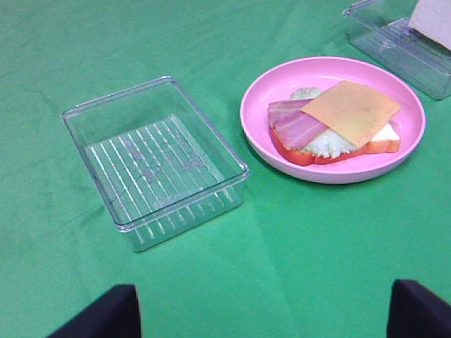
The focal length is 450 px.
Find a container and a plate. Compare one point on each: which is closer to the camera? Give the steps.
Container: at (166, 172), depth ≈ 49.8 cm
Plate: at (321, 72), depth ≈ 58.6 cm
Comparison: 49.8 < 58.6
Answer: container
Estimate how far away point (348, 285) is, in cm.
40.2
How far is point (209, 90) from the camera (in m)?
0.597
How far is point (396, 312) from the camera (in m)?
0.114
